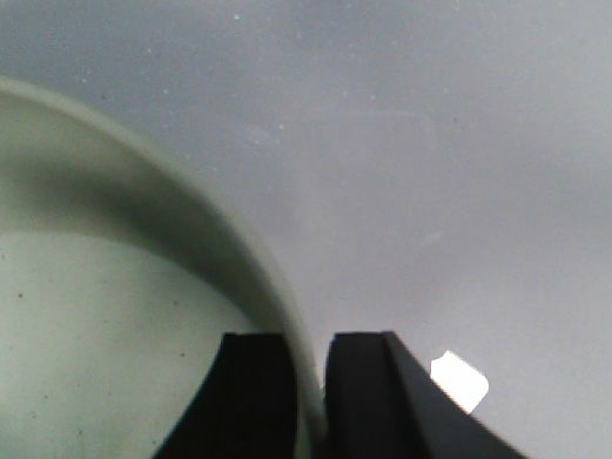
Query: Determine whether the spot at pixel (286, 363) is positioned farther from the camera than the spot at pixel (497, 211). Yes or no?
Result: no
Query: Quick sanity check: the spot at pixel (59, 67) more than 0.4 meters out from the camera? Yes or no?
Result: no
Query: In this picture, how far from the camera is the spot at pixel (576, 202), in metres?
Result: 0.146 meters
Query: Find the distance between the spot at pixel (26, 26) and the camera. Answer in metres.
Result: 0.159 meters
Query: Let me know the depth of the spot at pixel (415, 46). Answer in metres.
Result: 0.147 meters
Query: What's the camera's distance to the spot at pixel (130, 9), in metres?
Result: 0.157 meters
